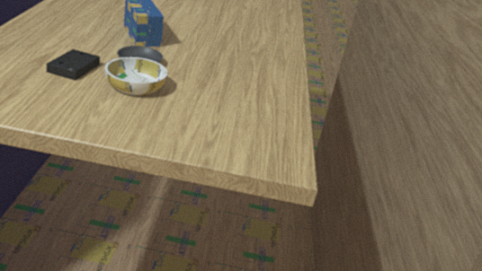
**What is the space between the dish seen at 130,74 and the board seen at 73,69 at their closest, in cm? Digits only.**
3.8

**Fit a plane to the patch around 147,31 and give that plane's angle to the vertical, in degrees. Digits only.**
0

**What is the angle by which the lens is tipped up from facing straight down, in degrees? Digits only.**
60

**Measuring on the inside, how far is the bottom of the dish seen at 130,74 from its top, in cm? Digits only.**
2.6

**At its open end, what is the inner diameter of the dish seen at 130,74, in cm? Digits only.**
9.2

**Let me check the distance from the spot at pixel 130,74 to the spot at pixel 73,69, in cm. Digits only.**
9.6

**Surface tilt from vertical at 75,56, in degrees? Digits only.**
90

